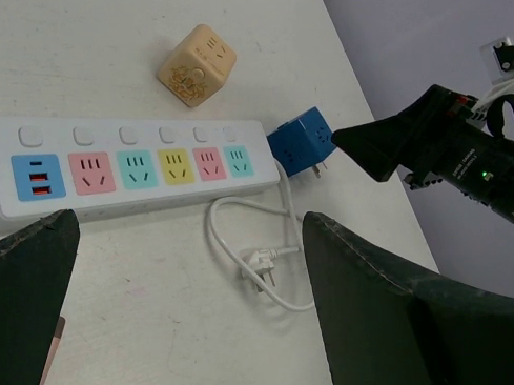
Q: How does the blue cube plug at <301, 144> compare with the power strip at <37, 167> in distance from the camera? Answer farther or closer.
A: farther
Q: Is the gripper to the right or left of the blue cube plug at <301, 144> in the image?
A: left
Q: Keeping the camera still, which direction would the power strip at <37, 167> have to move to be centred left-to-right in the image? Answer left or right.
A: right
